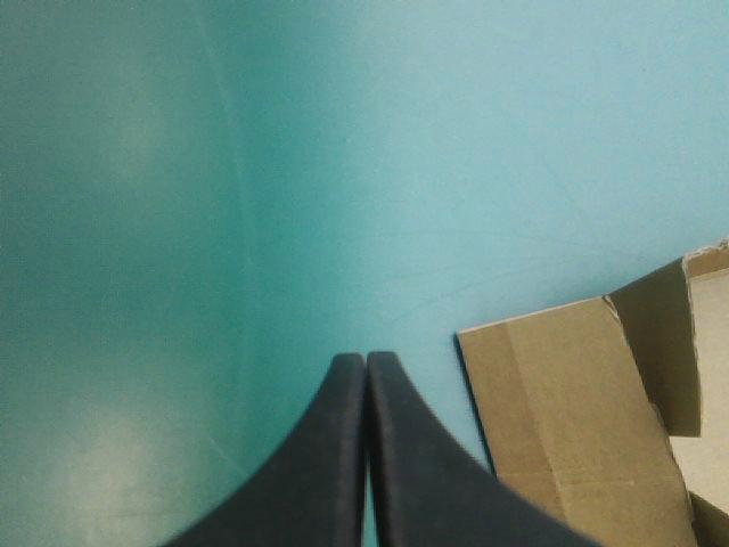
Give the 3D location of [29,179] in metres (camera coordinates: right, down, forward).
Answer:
(-0.230, -0.046, 0.396)

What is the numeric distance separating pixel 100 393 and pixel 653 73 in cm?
44.1

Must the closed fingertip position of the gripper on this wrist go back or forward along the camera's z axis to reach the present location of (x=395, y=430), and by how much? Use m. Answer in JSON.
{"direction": "back", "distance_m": 0.035}

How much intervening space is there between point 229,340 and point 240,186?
10.7cm

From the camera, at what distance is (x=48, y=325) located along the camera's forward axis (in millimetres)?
371

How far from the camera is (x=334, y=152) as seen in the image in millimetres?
401

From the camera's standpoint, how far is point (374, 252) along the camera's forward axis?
0.383 m

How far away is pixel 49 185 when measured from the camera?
395 millimetres

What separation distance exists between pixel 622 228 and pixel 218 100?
11.73 inches

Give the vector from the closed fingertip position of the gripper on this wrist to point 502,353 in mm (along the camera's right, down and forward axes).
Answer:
(88, 36, 233)

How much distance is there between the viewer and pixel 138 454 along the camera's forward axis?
351 millimetres

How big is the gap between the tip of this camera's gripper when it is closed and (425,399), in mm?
251

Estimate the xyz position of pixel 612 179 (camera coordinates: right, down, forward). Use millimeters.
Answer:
(176, -46, 396)

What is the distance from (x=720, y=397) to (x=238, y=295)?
31.1 centimetres

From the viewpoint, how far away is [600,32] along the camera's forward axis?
16.68 inches

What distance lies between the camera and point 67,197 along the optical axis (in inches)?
15.45

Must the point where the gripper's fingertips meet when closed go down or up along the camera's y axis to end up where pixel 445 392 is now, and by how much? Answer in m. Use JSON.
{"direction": "down", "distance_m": 0.062}

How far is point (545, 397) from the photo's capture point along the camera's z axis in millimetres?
336

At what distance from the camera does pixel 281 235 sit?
38.6 cm

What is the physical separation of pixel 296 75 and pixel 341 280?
6.20 inches

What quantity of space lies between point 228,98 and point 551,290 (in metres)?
0.264

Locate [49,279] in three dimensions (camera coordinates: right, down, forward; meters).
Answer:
(-0.206, 0.023, 0.378)
